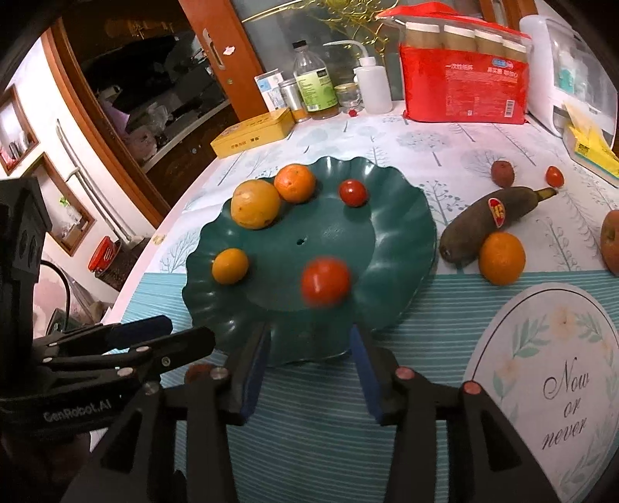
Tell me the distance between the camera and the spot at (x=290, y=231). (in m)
0.239 meters
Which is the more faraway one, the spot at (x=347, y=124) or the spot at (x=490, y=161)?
the spot at (x=347, y=124)
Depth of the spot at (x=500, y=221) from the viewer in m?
0.146 meters
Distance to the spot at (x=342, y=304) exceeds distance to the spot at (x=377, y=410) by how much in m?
0.108 meters
